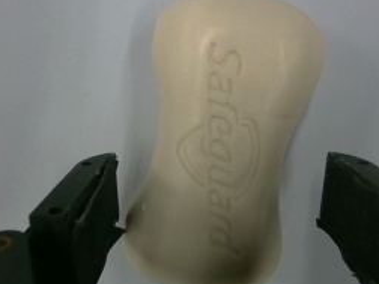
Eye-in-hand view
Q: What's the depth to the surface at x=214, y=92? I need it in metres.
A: Its depth is about 0.093 m.
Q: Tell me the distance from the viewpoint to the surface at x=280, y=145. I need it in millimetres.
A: About 88 mm.
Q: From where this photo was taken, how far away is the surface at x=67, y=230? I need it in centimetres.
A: That's 6.4 cm.
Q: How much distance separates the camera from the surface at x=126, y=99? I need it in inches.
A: About 4.7 in.
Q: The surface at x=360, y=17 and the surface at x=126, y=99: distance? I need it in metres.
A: roughly 0.088 m
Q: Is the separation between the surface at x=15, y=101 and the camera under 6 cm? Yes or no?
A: no
